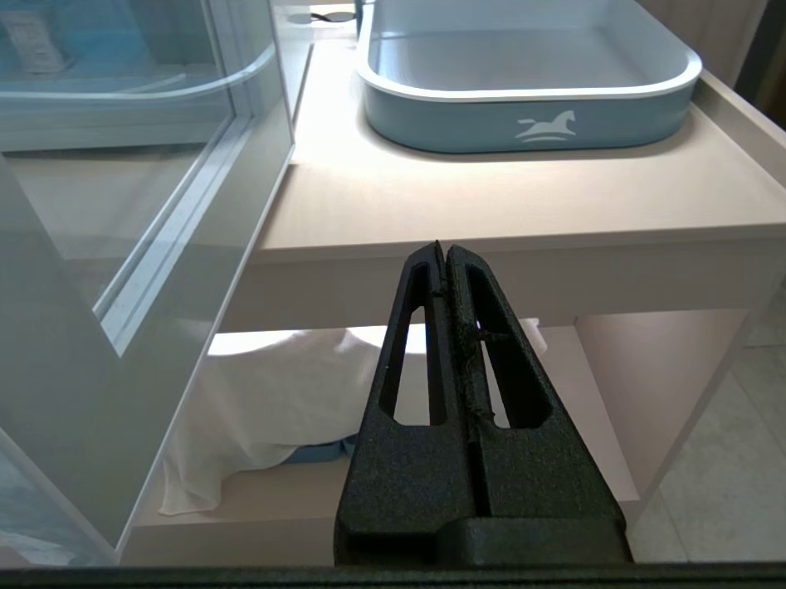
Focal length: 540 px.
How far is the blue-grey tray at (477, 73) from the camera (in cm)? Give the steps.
Physical size ≈ 32.7 cm
Endpoints: (355, 73), (699, 73)
Size in the image = 699 - 355 = 344 px
Depth = focal length * physical size / size in the image = 540 * 32.7 / 344 = 51.3 cm
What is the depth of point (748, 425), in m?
1.30
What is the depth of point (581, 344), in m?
0.99
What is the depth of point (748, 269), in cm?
46.7
